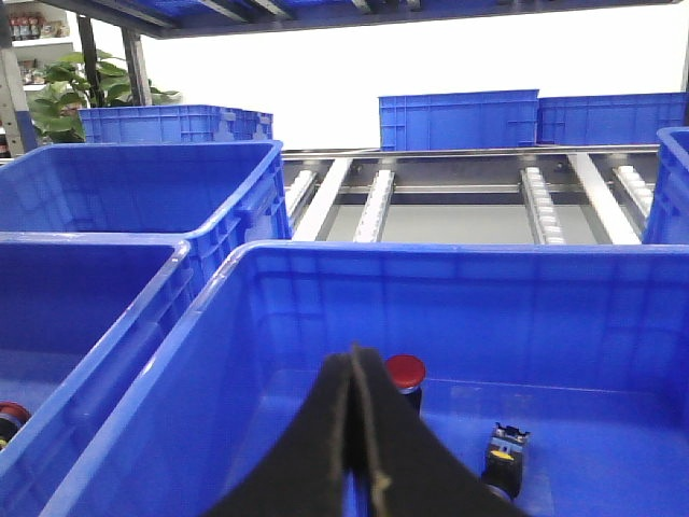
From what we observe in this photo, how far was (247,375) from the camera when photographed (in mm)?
521

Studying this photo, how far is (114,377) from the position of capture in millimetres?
402

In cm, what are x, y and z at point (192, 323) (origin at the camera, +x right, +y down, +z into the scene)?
(-11.7, 6.1, 41.8)

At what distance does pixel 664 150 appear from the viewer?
69.0 cm

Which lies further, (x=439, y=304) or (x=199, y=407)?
(x=439, y=304)

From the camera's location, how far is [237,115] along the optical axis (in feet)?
5.872

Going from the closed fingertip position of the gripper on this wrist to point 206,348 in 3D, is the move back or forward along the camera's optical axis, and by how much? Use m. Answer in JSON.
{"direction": "forward", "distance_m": 0.317}

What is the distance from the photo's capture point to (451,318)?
516 millimetres

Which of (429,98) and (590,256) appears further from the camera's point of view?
(429,98)

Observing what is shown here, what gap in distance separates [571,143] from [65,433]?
1719 mm

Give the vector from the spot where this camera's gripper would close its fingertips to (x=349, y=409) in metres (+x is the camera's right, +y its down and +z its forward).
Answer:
(-0.002, -0.004, -0.027)

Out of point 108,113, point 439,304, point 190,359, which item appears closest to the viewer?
point 190,359

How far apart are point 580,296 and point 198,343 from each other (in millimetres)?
335

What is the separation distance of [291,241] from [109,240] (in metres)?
0.195

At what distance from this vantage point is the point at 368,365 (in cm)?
10.4

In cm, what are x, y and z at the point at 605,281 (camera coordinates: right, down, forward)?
(23.2, 3.1, 47.0)

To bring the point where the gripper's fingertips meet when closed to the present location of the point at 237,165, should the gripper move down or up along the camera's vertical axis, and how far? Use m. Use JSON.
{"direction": "up", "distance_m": 0.160}

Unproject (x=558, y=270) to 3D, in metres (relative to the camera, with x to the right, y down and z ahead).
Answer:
(0.192, 0.022, 0.472)

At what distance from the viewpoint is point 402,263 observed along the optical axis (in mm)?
496

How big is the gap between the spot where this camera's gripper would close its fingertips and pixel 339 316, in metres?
0.427

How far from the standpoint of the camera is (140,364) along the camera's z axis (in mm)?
430

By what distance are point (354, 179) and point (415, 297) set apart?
68.6 cm

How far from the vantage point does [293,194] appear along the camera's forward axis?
107.0cm

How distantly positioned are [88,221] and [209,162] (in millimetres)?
270

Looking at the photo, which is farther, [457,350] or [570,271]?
[457,350]

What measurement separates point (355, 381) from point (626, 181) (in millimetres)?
1071

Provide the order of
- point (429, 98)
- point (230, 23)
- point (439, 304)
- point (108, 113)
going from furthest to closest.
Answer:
point (230, 23), point (108, 113), point (429, 98), point (439, 304)
